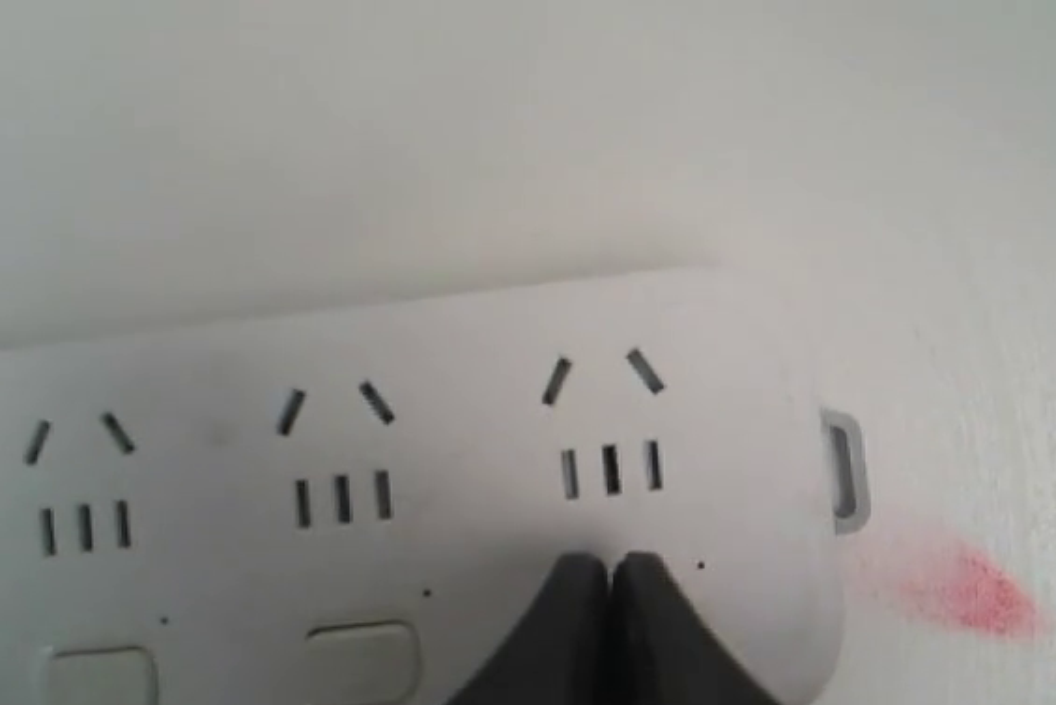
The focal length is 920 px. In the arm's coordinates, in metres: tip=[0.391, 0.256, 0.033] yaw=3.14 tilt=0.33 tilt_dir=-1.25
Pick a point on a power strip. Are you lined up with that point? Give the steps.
Power strip: pixel (281, 528)
Where the gripper would land: (627, 589)
Offset right in the picture ~ -0.053 m
Offset up in the picture ~ 0.013 m
Picture right, in the arm's axes = (cos(yaw), sin(yaw)) = (cos(3.14), sin(3.14)) = (-1.000, 0.002)
Picture up, in the arm's axes = (-sin(yaw), cos(yaw)) = (-0.002, -1.000)
Move = offset right * picture right + offset up * picture up = -0.053 * (-1.000, 0.002) + 0.013 * (-0.002, -1.000) = (0.053, -0.013) m
Target = tip + move = (0.391, 0.256) + (0.053, -0.013) = (0.444, 0.243) m
Length of the move = sqrt(0.053**2 + (-0.013)**2) = 0.055 m
Lined up (within 0.02 m)? 0.055 >= 0.02, so no
